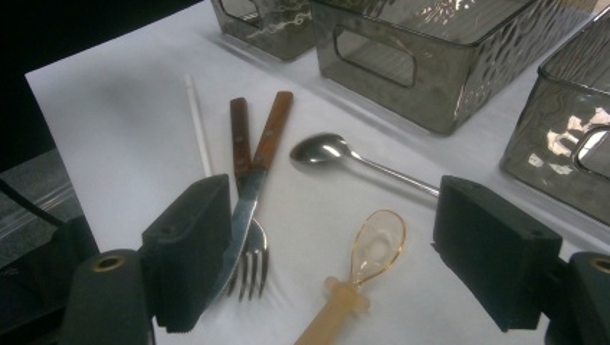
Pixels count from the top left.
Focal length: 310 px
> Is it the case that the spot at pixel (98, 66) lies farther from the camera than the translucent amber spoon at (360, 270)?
yes
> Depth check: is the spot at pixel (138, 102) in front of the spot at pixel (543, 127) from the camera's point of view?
no
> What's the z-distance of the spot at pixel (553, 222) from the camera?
188 millimeters
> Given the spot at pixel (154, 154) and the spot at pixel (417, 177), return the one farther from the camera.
the spot at pixel (154, 154)
